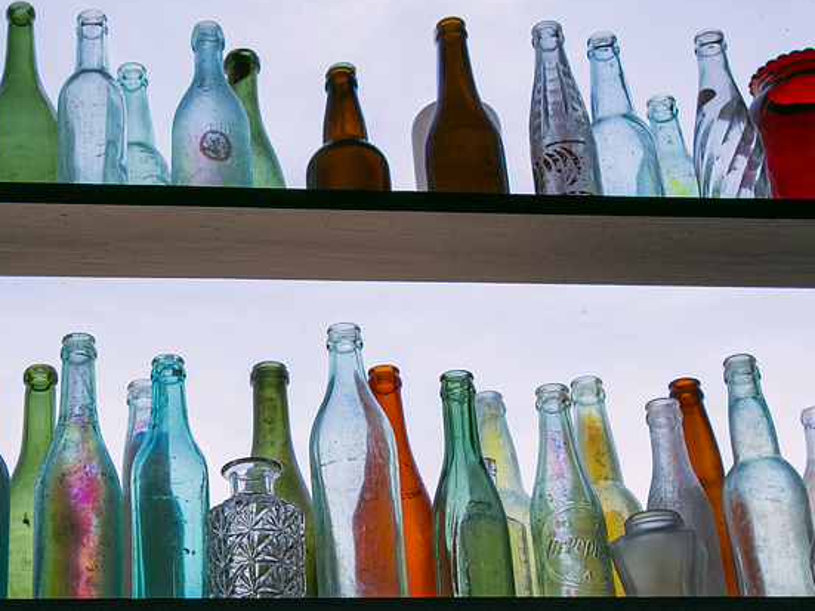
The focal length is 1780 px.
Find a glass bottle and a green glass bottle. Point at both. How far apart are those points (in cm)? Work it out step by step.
Glass bottle: at (354, 483), depth ≈ 159.8 cm
Green glass bottle: at (28, 475), depth ≈ 164.6 cm
Gap in the image plane ≈ 30.1 cm
Depth gap = 164.6 − 159.8 = 4.8 cm
Total distance = √(gap in the image plane² + depth gap²) = √(30.1² + 4.8²) = 30.5 cm
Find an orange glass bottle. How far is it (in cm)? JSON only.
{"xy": [410, 487], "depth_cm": 168.2}
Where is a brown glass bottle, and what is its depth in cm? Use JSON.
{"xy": [704, 462], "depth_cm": 172.1}
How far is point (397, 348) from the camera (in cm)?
195.9
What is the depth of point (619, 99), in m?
1.843
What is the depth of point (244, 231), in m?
1.645
